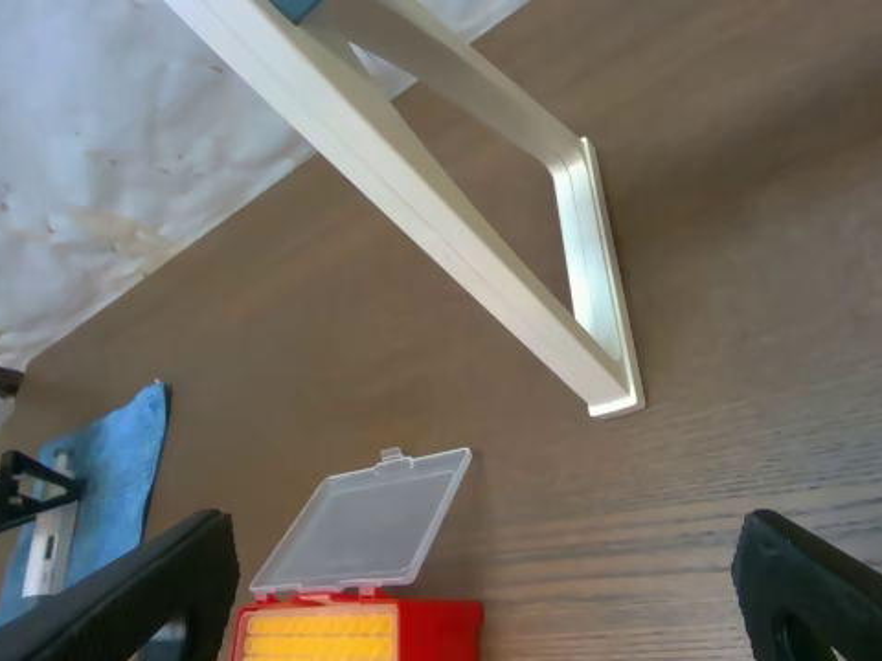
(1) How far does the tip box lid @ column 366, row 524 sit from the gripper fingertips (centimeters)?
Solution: Around 25.3 centimetres to the tip box lid @ column 366, row 524.
